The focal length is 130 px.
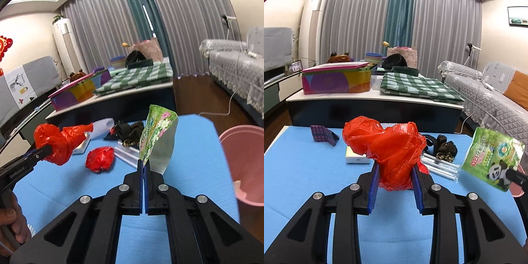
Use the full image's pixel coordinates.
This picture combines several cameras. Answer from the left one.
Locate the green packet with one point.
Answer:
[155,132]

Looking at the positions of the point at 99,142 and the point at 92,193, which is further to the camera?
the point at 99,142

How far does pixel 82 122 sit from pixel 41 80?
58.15 inches

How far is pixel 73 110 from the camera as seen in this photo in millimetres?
433

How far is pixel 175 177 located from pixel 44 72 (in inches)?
76.18

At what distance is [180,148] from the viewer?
0.248 metres

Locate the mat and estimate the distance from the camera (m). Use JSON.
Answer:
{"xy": [193, 152], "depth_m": 0.227}

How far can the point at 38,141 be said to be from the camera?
178 mm

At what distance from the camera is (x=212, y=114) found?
2.567ft

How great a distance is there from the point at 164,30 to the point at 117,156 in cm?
208.7

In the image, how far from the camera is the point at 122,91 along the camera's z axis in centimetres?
35.6

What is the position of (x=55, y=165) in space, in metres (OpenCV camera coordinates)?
(-0.256, 0.108, 0.346)

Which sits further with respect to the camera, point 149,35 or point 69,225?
point 149,35

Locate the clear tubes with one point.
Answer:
(126,154)

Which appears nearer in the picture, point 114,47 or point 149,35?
point 149,35

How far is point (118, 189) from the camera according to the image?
77mm

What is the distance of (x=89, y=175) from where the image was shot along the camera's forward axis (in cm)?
27.0

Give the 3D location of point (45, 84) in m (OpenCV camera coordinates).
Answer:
(-1.214, -0.657, 1.328)

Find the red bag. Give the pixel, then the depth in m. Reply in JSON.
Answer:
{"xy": [59, 142], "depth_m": 0.204}

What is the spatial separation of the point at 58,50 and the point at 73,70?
0.584 m

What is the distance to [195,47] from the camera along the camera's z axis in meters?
1.478
